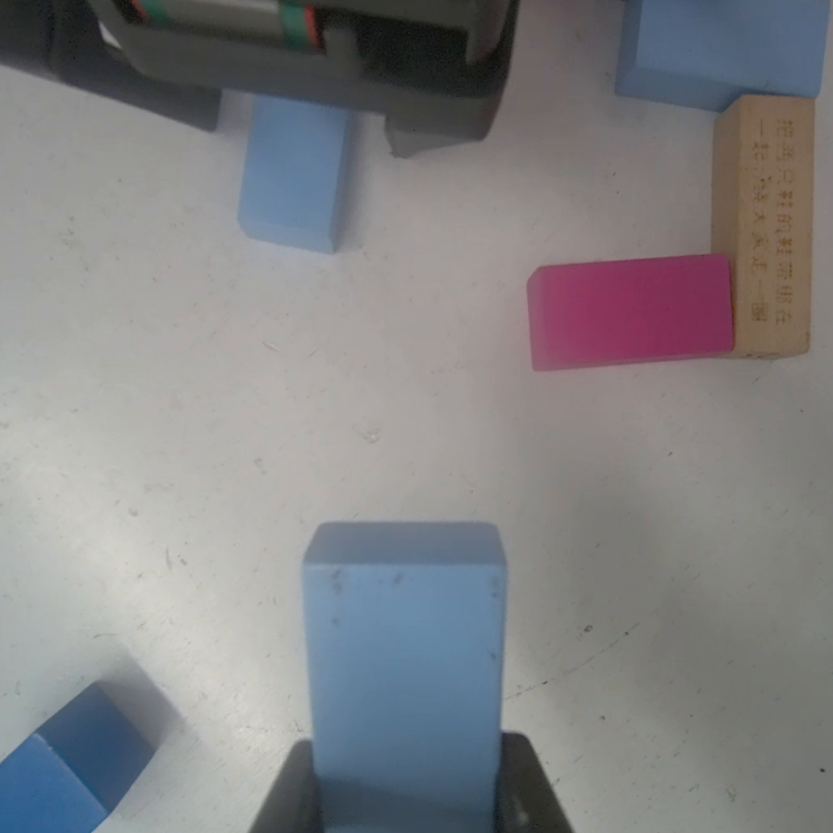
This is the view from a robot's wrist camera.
[request] A person stands in front of the camera, facing it. Which of their hands, right or left, is nearer to the magenta block at 619,312?
[reply] left
[request] If a cloth were dragged sideways across the view toward the right, which would be the final one it met, the wooden block at 764,131 or the magenta block at 619,312?
[reply] the wooden block
